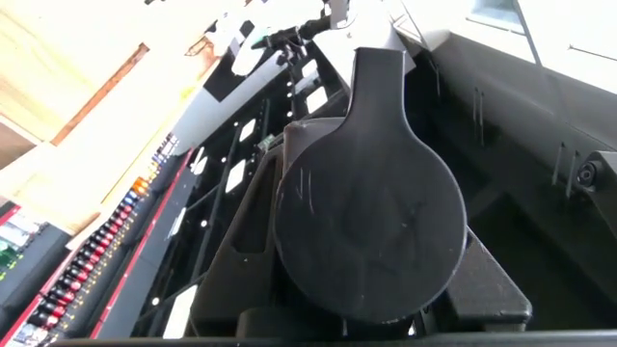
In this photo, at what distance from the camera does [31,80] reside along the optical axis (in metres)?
0.570

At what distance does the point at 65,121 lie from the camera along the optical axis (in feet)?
2.014

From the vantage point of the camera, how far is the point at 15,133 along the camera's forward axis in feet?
1.992

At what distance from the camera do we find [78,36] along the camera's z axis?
1.779 feet

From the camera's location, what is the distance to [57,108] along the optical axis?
60.0 cm

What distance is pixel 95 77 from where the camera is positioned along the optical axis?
57.8 centimetres

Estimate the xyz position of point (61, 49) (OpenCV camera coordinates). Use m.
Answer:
(-0.431, -0.210, 0.550)

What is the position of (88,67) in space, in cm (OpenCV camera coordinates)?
(-39.7, -18.4, 56.9)

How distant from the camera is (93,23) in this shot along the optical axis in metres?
0.535

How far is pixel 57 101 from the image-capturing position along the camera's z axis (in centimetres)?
59.3

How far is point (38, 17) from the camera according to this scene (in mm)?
523

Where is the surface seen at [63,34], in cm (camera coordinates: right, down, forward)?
(-41.9, -23.2, 53.8)
